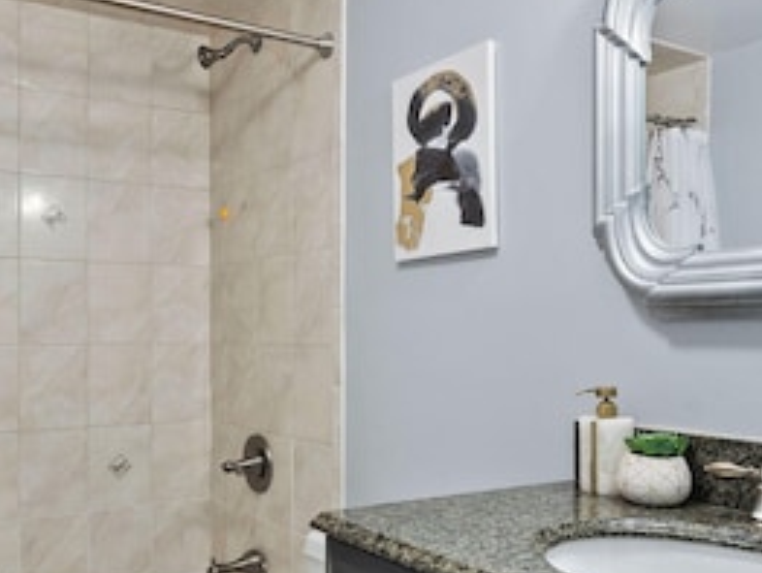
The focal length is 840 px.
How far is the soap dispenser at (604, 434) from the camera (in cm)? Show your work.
Edge pixels: (614, 385), (588, 495)
Actual size ≈ 18.3 cm
Size in the image = √((614 - 588)² + (495 - 385)²) = 113 px
Distance from the camera = focal length × actual size / size in the image = 840 × 18.3 / 113 = 136.0 cm
